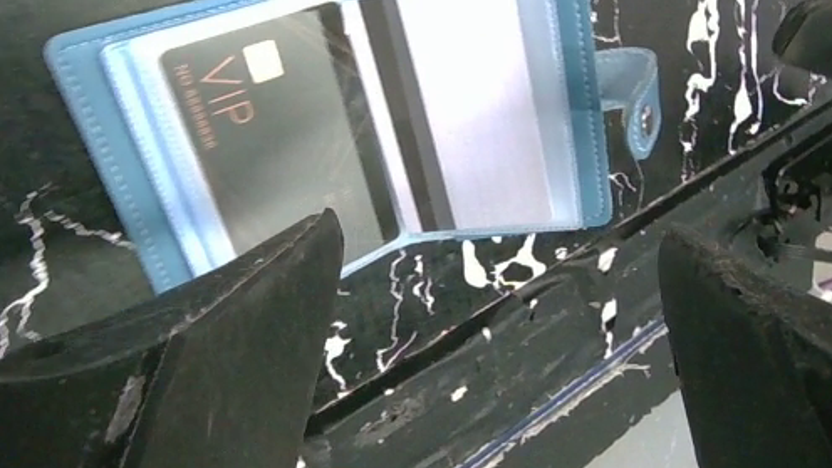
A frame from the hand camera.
forward gripper travel left to the card holder at column 425, row 93	7cm
the black VIP credit card at column 272, row 104 distance to camera	19cm
